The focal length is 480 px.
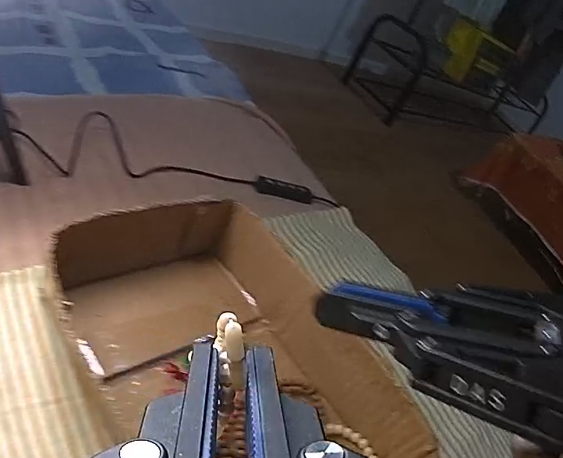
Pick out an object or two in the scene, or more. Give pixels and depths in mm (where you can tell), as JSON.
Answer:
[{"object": "box", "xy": [146, 243], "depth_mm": 354}, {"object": "cream beaded strand", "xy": [231, 339]}]

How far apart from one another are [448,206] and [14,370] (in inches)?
60.08

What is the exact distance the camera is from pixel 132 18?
84.0 cm

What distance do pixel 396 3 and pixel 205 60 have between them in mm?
1724

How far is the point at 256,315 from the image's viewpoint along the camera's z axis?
0.384m

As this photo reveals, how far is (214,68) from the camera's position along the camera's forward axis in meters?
0.781

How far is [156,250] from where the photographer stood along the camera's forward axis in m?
0.368

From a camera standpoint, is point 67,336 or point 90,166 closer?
point 67,336

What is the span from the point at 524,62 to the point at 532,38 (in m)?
0.172

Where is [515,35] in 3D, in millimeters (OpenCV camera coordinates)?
(1221, -982, 2125)

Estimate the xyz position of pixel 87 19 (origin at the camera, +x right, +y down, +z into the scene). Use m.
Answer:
(-0.340, -0.383, 0.759)

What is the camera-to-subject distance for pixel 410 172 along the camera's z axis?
1.643m

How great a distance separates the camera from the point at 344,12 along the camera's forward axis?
2045mm

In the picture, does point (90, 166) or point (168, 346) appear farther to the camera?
point (90, 166)

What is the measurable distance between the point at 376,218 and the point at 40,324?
1.108 metres

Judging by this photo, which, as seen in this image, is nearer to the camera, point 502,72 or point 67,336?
point 67,336

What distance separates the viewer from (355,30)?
84.49 inches

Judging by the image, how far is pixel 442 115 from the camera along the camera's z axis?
7.627 feet
